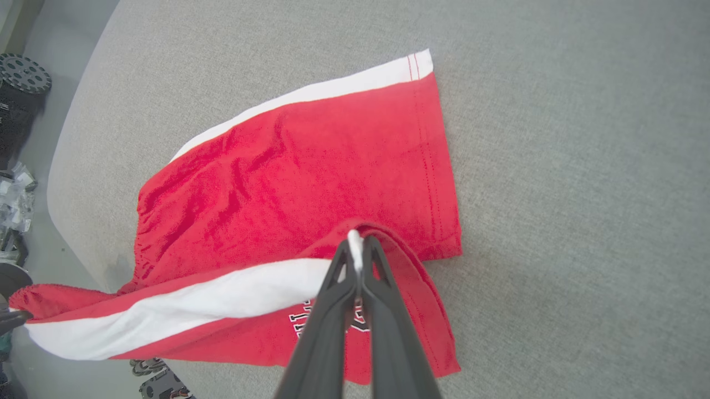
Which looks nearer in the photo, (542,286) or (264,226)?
(542,286)

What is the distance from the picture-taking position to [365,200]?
209mm

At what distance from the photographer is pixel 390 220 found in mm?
199

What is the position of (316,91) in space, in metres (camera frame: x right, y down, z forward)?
(-0.035, -0.116, 0.242)

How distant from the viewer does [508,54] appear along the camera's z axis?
201 millimetres

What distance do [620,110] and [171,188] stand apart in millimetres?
362

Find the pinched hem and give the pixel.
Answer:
(356,244)

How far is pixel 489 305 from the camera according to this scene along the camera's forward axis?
17.3cm

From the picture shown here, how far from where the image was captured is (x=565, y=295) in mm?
159

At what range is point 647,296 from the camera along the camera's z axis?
14.5 centimetres

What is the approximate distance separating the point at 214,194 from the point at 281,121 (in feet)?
0.298

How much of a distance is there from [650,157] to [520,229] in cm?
8.7

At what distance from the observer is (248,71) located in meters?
0.298

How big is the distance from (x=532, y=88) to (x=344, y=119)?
0.451 feet

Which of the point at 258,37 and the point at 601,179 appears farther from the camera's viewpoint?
the point at 258,37

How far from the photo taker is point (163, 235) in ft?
0.832

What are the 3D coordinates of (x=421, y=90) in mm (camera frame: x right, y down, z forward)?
(51, -102, 210)

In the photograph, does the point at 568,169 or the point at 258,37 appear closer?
the point at 568,169
